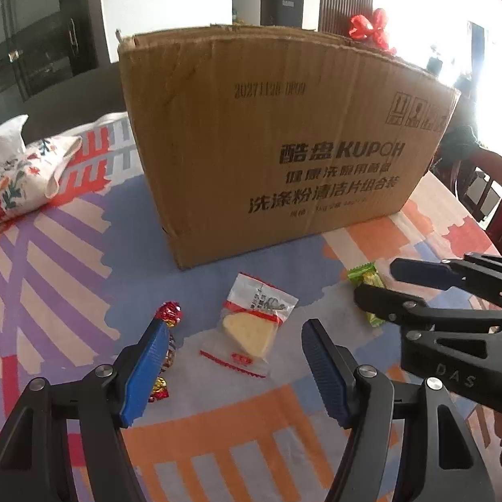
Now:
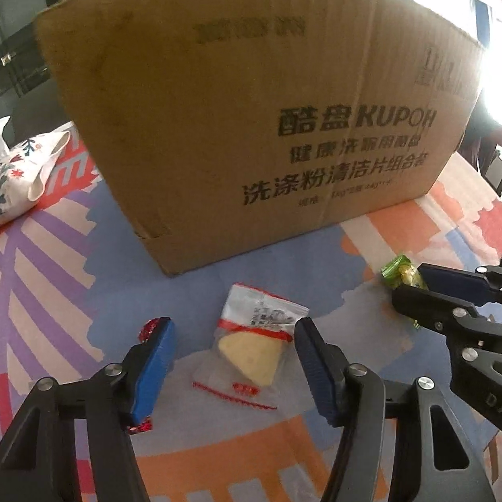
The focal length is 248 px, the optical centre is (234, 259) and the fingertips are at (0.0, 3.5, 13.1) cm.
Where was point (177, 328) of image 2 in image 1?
[186, 311]
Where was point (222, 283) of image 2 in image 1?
[226, 277]
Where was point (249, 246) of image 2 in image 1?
[249, 248]
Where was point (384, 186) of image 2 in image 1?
[360, 203]
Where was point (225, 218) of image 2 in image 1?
[234, 223]
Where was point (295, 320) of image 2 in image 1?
[287, 309]
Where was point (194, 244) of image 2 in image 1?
[207, 242]
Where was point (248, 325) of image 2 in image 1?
[248, 308]
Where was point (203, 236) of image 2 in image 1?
[215, 236]
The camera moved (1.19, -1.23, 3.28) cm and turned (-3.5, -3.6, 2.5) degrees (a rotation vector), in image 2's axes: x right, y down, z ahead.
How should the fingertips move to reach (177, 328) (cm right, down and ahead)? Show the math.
In image 1: (186, 311)
Lens distortion: small
Without the rotation = (186, 311) rotated by (3.5, 3.6, -2.5) degrees = (204, 297)
Disparity in y = 297 - 328 = -31 px
Pixels from centre = 297 - 259 = 38 px
Depth = (focal length * move down - pixels from centre * move ahead) / disparity = (248 * (-1.23) - 38 * 3.28) / (-31) = (-305.04 - 124.64) / (-31) = -429.68 / (-31) = 13.9 cm
Right of the camera ≈ -3.4 cm
Down from the camera ≈ 4.0 cm
Offset = (right, down, depth) - fingertips = (-3.4, 4.0, 13.9) - (0.0, 3.5, 13.1) = (-3.4, 0.5, 0.8) cm
Between the fingers? maybe
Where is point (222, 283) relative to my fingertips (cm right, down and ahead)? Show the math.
In image 1: (226, 277)
Lens distortion: small
Without the rotation = (226, 277) rotated by (3.5, 3.6, -2.5) degrees = (242, 262)
Disparity in y = 262 - 283 = -21 px
Pixels from centre = 262 - 259 = 3 px
Depth = (focal length * move down - pixels from centre * move ahead) / disparity = (248 * (-1.23) - 3 * 3.28) / (-21) = (-305.04 - 9.84) / (-21) = -314.88 / (-21) = 15.0 cm
Right of the camera = (x - centre x) * depth / focal length = (222 - 234) * 15.0 / 248 = -0.7 cm
Down from the camera = (y - centre y) * depth / focal length = (283 - 259) * 15.0 / 248 = 1.5 cm
Offset = (right, down, depth) - fingertips = (-0.7, 1.5, 15.0) - (0.0, 3.5, 13.1) = (-0.7, -2.0, 1.9) cm
Between the fingers? no
